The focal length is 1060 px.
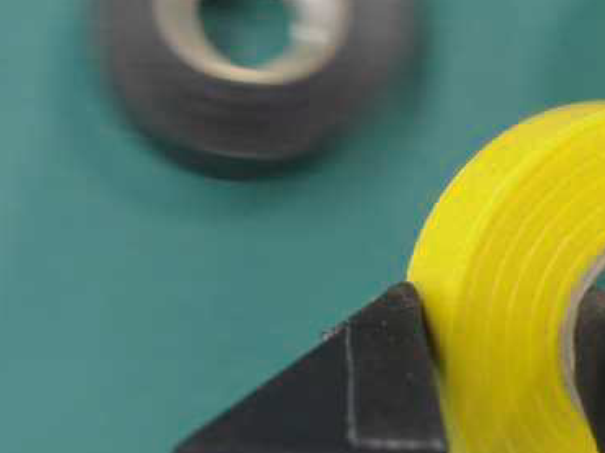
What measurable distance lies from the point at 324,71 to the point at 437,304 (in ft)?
0.311

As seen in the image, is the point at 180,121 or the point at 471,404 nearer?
the point at 471,404

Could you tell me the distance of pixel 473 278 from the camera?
0.489ft

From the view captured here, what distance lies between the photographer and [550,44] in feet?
0.879

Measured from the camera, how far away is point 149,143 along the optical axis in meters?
0.242

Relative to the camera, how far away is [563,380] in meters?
0.154

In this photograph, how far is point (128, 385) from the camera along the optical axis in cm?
23.0

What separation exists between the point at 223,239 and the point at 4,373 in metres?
0.056

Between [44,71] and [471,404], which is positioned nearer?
[471,404]

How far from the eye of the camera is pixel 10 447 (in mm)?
223

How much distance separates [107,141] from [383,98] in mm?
66

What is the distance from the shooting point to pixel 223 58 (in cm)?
24.9

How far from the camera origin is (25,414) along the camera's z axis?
0.738ft

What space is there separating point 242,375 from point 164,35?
0.077 meters

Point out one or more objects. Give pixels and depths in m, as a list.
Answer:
- roll (520,273): 0.151 m

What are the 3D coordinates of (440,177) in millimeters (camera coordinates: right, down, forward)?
(33, -12, 255)

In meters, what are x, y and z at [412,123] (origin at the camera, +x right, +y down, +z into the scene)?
(0.026, -0.025, 0.256)

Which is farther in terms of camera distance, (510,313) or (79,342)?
(79,342)
